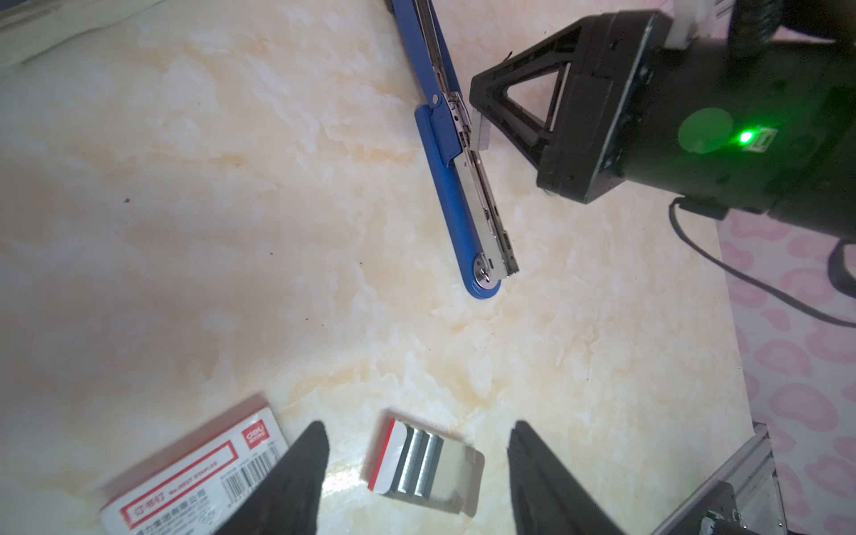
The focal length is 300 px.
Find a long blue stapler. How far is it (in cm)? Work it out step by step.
Location: (479, 238)
Opposite edges: (426, 152), (472, 138)
Apparent span = √((472 − 426)² + (152 − 138)²) = 48 px
True span ≈ 3.7 cm
Depth = focal length × true span ÷ apparent span = 300 × 3.7 ÷ 48 = 23.1 cm
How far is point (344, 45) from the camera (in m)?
0.22
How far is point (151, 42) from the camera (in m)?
0.16
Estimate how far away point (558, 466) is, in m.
0.07
